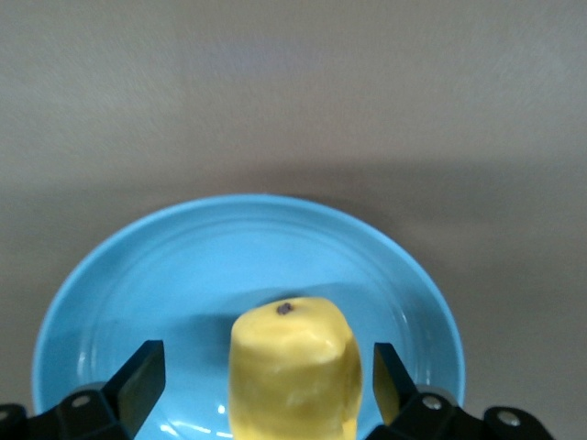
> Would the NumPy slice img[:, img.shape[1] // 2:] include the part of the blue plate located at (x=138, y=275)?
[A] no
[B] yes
[A] no
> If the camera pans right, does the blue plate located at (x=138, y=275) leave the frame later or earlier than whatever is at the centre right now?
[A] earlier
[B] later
[A] earlier
